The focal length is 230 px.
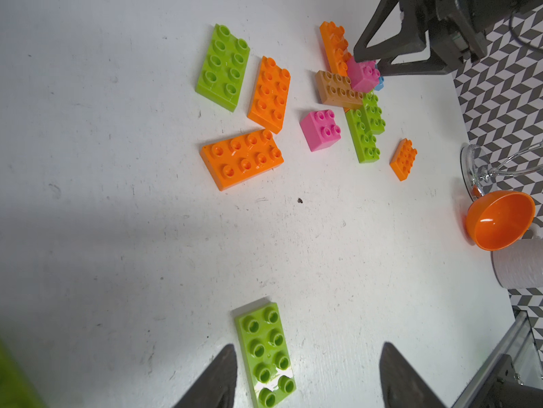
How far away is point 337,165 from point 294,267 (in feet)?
0.417

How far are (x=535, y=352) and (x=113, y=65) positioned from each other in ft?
2.955

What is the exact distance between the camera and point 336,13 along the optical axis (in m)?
0.335

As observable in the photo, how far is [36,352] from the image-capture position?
0.122 m

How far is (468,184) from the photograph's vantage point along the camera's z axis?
1.478 feet

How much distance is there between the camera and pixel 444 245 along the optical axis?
34.6cm

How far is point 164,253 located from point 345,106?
0.247 meters

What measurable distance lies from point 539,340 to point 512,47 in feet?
2.225

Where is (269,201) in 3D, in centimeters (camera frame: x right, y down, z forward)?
(0.0, -0.1, 20.7)

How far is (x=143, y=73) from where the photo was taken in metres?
0.182

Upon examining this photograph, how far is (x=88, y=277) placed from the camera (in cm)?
13.8

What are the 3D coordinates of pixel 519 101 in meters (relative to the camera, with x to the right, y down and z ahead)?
(0.605, -0.239, 0.508)

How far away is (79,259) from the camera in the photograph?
138 millimetres

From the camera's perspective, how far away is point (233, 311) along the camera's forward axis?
0.556 feet

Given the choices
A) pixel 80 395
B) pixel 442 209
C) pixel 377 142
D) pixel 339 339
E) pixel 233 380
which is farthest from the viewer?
pixel 442 209

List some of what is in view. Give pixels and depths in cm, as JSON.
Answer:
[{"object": "loose lime brick", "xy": [266, 354], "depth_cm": 16.5}]

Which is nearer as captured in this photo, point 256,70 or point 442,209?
point 256,70

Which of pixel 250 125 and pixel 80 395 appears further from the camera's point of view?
pixel 250 125
